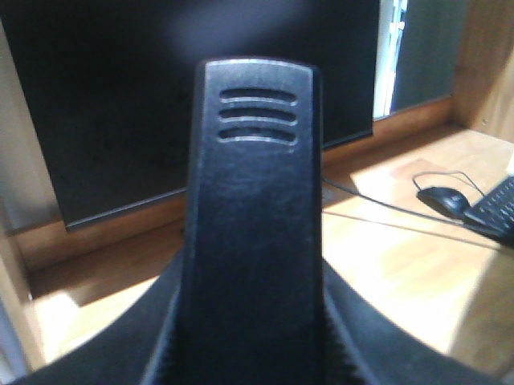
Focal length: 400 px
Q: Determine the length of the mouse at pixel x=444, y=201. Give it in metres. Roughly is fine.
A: 0.10
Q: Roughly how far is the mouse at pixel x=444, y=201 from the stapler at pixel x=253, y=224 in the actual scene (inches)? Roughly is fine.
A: 31
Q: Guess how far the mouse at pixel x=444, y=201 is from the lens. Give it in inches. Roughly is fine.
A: 31
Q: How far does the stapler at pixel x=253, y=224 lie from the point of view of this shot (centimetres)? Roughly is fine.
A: 9
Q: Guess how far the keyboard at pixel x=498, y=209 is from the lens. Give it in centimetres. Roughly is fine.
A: 74
